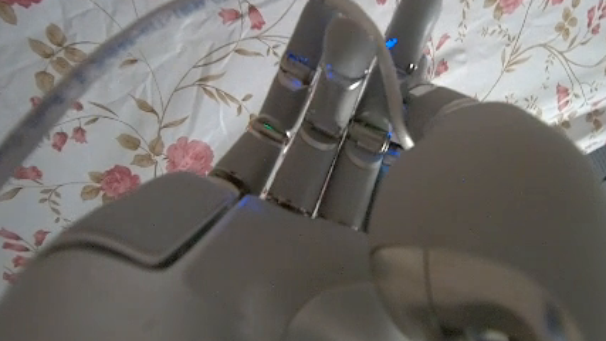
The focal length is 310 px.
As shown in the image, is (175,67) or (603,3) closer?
(175,67)

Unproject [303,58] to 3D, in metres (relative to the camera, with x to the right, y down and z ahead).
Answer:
(0.001, -0.041, 0.122)

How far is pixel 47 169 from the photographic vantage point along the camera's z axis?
421 mm

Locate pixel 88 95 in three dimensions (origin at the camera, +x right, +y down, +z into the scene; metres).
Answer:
(-0.233, -0.079, 0.386)

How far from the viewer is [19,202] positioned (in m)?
0.436

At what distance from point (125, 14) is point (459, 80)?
0.441 meters

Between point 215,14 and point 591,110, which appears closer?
point 215,14

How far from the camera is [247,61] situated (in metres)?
0.395

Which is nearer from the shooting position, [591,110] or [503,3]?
[503,3]

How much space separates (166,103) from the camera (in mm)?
404

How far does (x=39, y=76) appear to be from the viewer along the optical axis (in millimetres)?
367

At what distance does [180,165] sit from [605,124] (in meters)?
0.811

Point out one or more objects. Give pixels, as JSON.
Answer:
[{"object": "Ethernet cable", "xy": [109, 51]}]

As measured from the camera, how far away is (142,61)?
377mm

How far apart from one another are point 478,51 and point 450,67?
52mm

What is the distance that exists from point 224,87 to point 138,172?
0.153 metres

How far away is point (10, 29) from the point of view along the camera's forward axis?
34.2 centimetres

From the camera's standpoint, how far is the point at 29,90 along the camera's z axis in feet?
1.223
